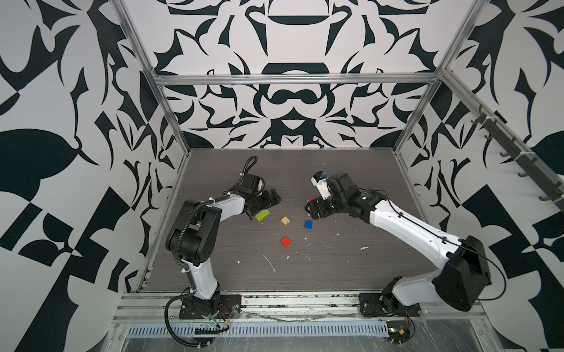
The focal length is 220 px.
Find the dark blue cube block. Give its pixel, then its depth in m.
(309, 224), 0.949 m
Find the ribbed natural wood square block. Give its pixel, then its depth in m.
(285, 220), 0.949 m
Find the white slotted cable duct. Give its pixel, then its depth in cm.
(327, 328), 71.6 cm
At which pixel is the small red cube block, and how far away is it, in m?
(285, 241), 0.896 m
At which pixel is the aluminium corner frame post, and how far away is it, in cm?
(179, 130), 116.7 cm
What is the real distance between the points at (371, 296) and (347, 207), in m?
0.392
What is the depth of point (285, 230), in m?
0.935
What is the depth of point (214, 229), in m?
0.528
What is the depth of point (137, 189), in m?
0.877
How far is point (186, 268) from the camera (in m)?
0.526
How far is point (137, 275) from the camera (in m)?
0.861
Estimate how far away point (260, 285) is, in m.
0.806
